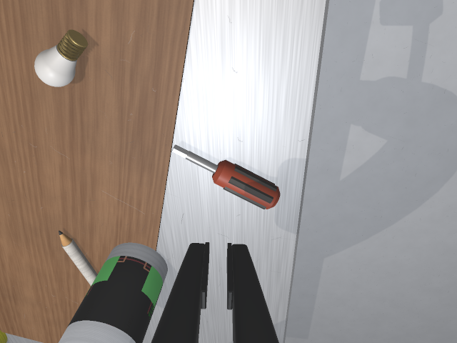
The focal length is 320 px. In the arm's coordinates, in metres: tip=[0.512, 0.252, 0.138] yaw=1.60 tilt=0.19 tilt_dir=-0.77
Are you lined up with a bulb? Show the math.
Bulb: pixel (61, 60)
Going straight down, the gripper lands at: (238, 153)
Gap right in the image ≈ -0.099 m
Gap up in the image ≈ 0.059 m
Image right, in the arm's axes = (cos(yaw), sin(yaw)) = (cos(1.60), sin(1.60)) = (-0.029, 1.000)
Image up, in the arm's axes = (-sin(yaw), cos(yaw)) = (-1.000, -0.029)
Move = gap right × image right + gap up × image up = -0.099 × (-0.029, 1.000) + 0.059 × (-1.000, -0.029) = (-0.056, -0.101) m
New position = tip + move = (0.512, 0.252) + (-0.056, -0.101) = (0.456, 0.151) m
Length of the move = √((-0.056)² + (-0.101)²) = 0.115 m
Lined up (within 0.02 m)? 0.115 ≥ 0.02, so no
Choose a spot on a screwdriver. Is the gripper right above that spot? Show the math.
Screwdriver: pixel (237, 180)
Going straight down, the gripper lands at: (238, 153)
Gap right in the image ≈ 0.002 m
Gap up in the image ≈ -0.010 m
Image right, in the arm's axes = (cos(yaw), sin(yaw)) = (cos(1.60), sin(1.60)) = (-0.029, 1.000)
Image up, in the arm's axes = (-sin(yaw), cos(yaw)) = (-1.000, -0.029)
Move = gap right × image right + gap up × image up = 0.002 × (-0.029, 1.000) + (-0.010) × (-1.000, -0.029) = (0.010, 0.002) m
New position = tip + move = (0.512, 0.252) + (0.010, 0.002) = (0.522, 0.254) m
Length of the move = √(0.010² + 0.002²) = 0.010 m
Lined up (within 0.02 m)? 0.010 < 0.02, so yes
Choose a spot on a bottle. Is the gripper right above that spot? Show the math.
Bottle: pixel (120, 298)
Going straight down, the gripper lands at: (238, 153)
Gap right in the image ≈ -0.075 m
Gap up in the image ≈ -0.098 m
Image right, in the arm's axes = (cos(yaw), sin(yaw)) = (cos(1.60), sin(1.60)) = (-0.029, 1.000)
Image up, in the arm's axes = (-sin(yaw), cos(yaw)) = (-1.000, -0.029)
Move = gap right × image right + gap up × image up = -0.075 × (-0.029, 1.000) + (-0.098) × (-1.000, -0.029) = (0.100, -0.072) m
New position = tip + move = (0.512, 0.252) + (0.100, -0.072) = (0.612, 0.180) m
Length of the move = √(0.100² + (-0.072)²) = 0.123 m
Lined up (within 0.02 m)? 0.123 ≥ 0.02, so no
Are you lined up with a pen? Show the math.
Pen: pixel (78, 258)
Going straight down, the gripper lands at: (238, 153)
Gap right in the image ≈ -0.134 m
Gap up in the image ≈ -0.115 m
Image right, in the arm's axes = (cos(yaw), sin(yaw)) = (cos(1.60), sin(1.60)) = (-0.029, 1.000)
Image up, in the arm's axes = (-sin(yaw), cos(yaw)) = (-1.000, -0.029)
Move = gap right × image right + gap up × image up = -0.134 × (-0.029, 1.000) + (-0.115) × (-1.000, -0.029) = (0.119, -0.131) m
New position = tip + move = (0.512, 0.252) + (0.119, -0.131) = (0.631, 0.121) m
Length of the move = √(0.119² + (-0.131)²) = 0.177 m
Lined up (within 0.02 m)? 0.177 ≥ 0.02, so no
